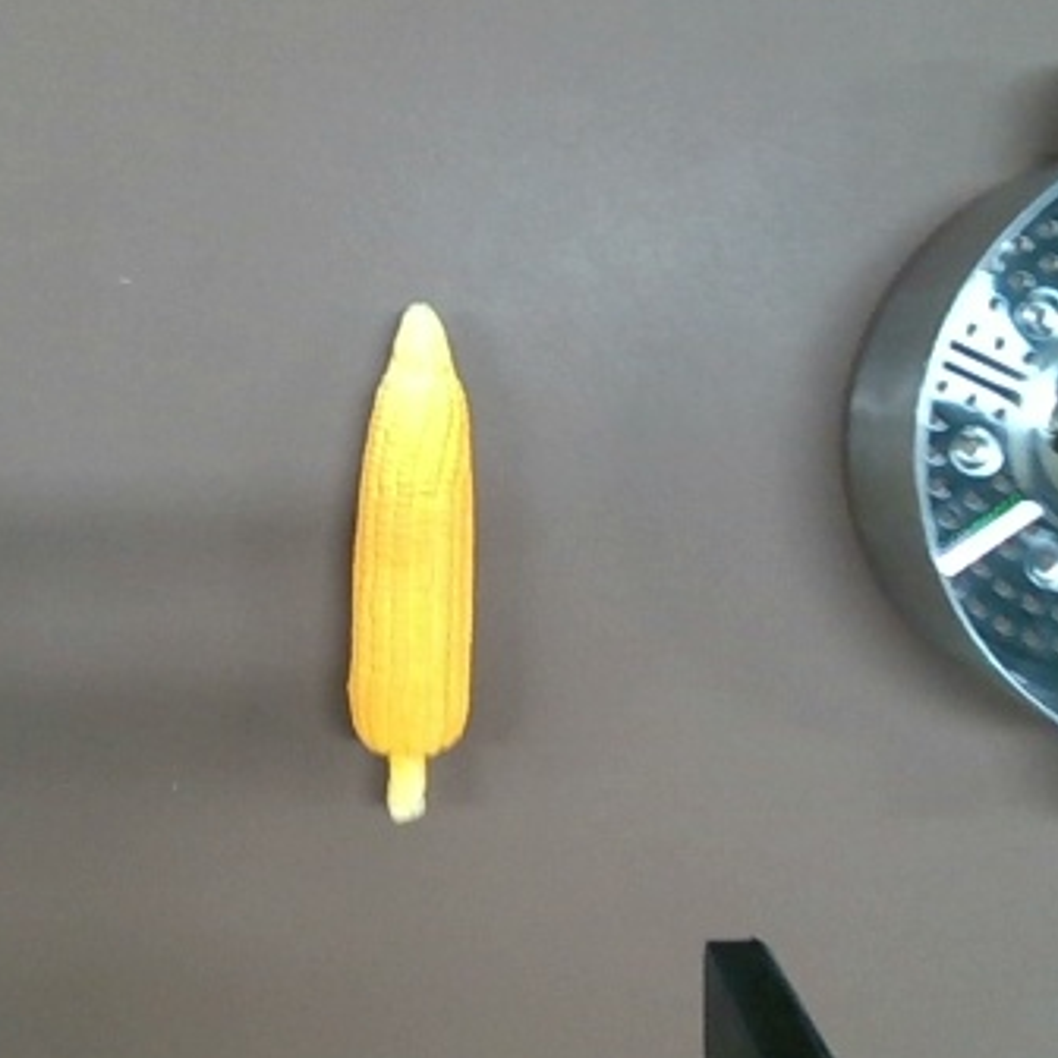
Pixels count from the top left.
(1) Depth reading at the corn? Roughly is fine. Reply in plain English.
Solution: From the lens, the corn is about 466 mm away.
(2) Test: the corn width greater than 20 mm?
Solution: yes
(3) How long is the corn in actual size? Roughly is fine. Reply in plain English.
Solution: The longest side of the corn is approximately 207 mm.
